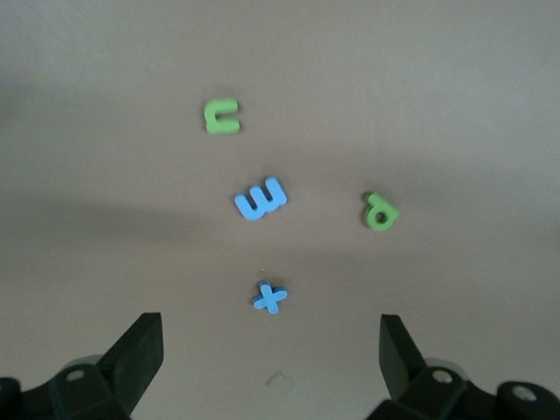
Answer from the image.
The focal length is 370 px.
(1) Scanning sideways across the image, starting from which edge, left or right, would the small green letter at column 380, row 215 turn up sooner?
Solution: Right.
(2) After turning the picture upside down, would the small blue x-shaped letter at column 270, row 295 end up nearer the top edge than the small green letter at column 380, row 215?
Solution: Yes.
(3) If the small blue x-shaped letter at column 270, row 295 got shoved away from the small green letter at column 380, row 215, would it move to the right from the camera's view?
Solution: No.
